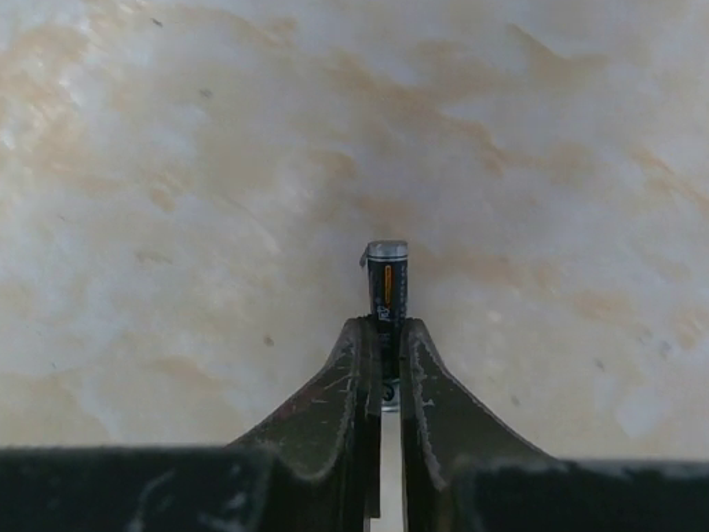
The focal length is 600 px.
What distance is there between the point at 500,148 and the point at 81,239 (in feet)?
0.367

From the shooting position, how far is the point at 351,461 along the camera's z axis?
6.9cm

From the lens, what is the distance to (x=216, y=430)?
171 mm

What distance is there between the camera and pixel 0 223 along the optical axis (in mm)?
161

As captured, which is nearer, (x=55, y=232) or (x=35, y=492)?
(x=35, y=492)

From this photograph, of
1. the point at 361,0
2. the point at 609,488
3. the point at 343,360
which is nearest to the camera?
the point at 609,488

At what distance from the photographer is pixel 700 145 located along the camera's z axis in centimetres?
15.2

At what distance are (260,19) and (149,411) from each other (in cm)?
10.8

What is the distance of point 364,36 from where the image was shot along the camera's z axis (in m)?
0.149

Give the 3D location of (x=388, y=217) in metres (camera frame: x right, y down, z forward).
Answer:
(0.009, -0.013, 0.158)

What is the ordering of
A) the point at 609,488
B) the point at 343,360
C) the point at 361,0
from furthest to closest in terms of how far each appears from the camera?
the point at 361,0
the point at 343,360
the point at 609,488

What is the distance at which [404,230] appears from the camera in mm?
158

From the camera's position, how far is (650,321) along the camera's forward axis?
162 millimetres

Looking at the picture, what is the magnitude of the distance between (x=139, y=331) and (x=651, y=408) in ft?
0.478

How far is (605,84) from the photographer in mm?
150

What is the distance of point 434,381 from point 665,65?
11.0cm

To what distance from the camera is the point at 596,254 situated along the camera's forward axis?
15.8 cm

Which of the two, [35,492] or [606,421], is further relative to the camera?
[606,421]

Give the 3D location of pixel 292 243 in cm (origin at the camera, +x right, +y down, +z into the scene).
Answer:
(-1.6, -0.6, 16.0)

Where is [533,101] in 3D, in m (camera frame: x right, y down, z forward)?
(0.047, -0.043, 0.151)

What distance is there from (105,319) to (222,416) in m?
0.041

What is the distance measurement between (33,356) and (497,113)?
0.139 m
